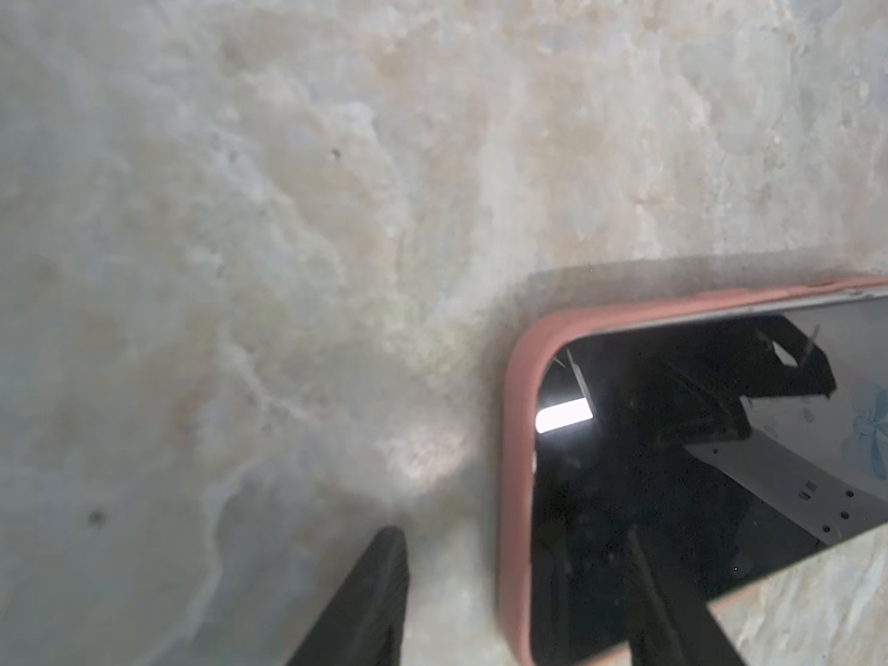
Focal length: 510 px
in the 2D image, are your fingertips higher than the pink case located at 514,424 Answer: no
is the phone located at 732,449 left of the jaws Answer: no
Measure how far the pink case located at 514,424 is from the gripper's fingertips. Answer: 2.2cm
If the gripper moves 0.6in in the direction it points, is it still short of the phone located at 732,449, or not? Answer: yes
